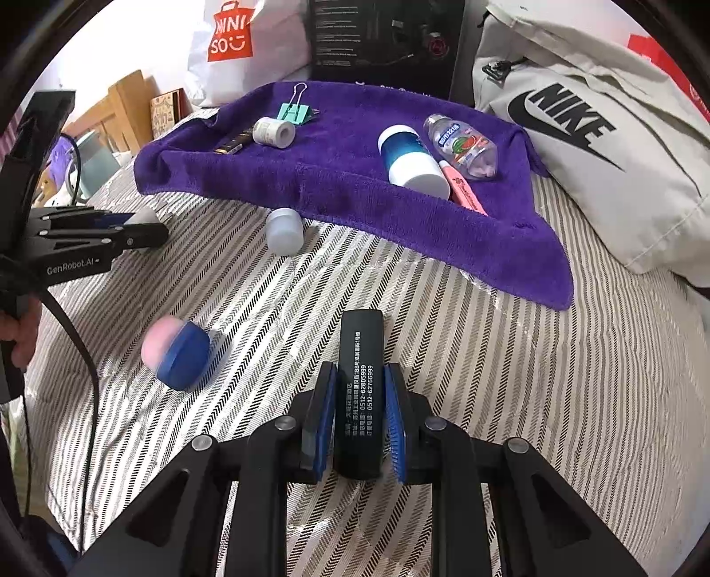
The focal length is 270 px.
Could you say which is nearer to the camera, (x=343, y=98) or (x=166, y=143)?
(x=166, y=143)

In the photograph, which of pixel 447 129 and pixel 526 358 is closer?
pixel 526 358

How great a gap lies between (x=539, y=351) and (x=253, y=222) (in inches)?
8.05

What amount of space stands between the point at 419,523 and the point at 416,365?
0.253 feet

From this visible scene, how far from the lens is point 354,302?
5.77 inches

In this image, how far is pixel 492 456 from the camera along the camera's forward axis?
0.065 m

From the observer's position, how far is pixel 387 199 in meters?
0.144

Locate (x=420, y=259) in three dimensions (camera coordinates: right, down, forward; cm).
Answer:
(3.6, -2.6, 16.3)

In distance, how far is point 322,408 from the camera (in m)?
0.086

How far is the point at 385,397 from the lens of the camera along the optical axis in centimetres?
11.1

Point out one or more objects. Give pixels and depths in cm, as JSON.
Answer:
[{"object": "pink pen", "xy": [461, 189], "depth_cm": 17.6}, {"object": "black rectangular bar", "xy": [360, 381], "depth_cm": 11.3}]

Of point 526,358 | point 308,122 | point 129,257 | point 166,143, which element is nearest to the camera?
point 526,358

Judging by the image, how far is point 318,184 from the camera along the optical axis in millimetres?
153

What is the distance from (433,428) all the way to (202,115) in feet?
1.708

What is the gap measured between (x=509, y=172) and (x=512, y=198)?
0.155 feet

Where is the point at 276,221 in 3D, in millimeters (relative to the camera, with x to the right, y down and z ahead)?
(-49, -47, 149)

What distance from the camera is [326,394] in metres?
0.094

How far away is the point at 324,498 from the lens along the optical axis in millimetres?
95
